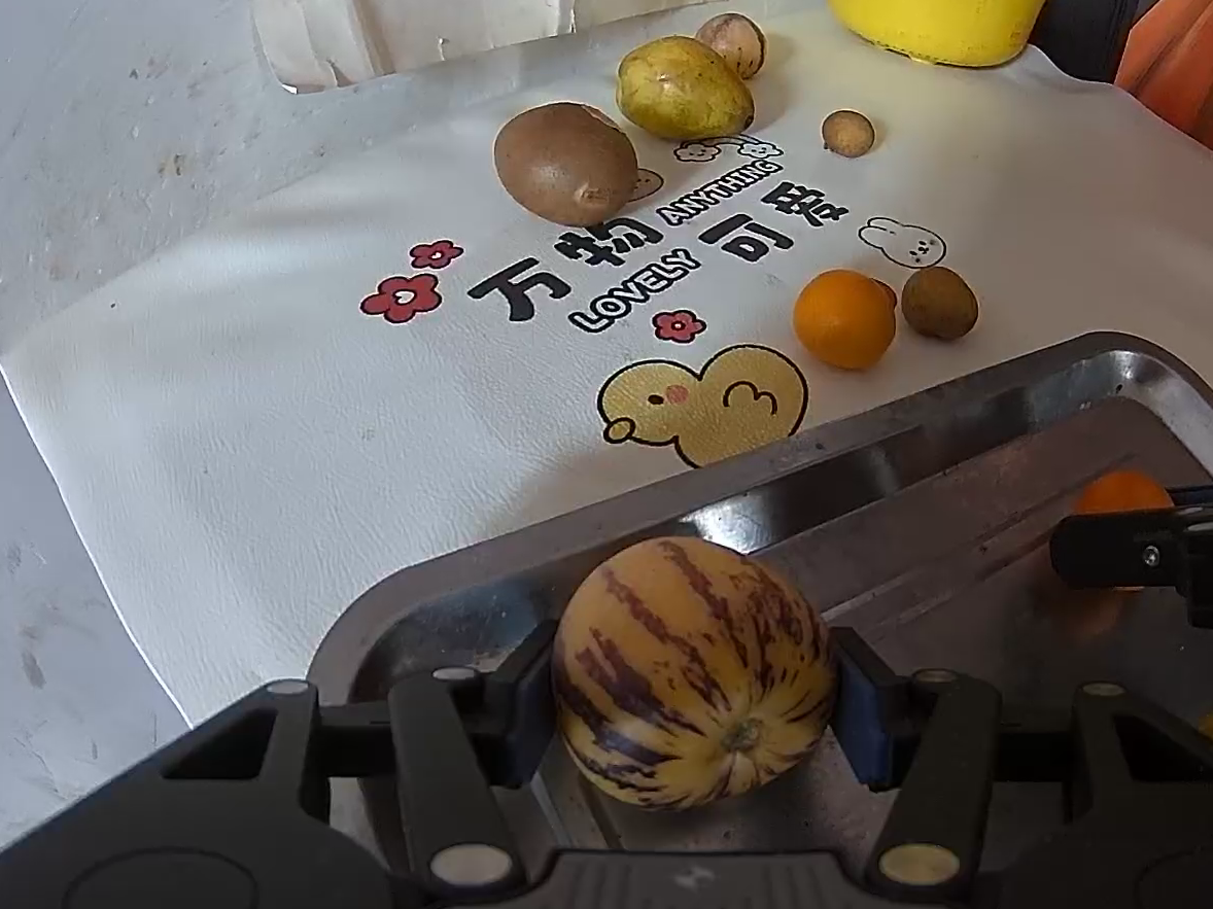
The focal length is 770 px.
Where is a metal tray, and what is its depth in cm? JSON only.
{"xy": [913, 514], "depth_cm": 20.9}
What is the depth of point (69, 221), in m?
0.242
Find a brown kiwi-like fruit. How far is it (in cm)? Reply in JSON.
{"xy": [564, 160], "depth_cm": 28.3}
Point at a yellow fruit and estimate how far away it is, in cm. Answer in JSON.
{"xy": [690, 662], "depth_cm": 11.3}
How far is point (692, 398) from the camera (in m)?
0.250
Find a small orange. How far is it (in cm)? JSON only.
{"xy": [844, 309], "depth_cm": 24.8}
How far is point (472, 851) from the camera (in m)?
0.062
